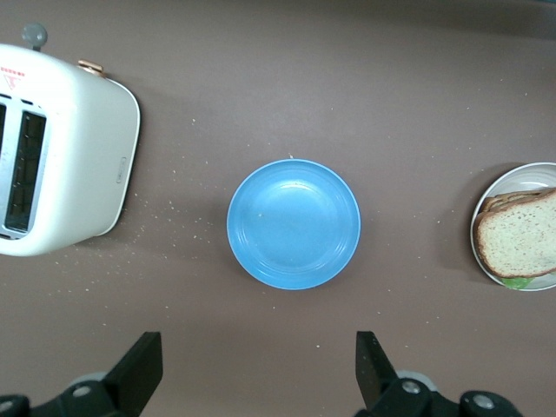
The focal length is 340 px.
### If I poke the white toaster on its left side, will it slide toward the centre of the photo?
Yes.

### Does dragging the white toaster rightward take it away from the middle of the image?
No.

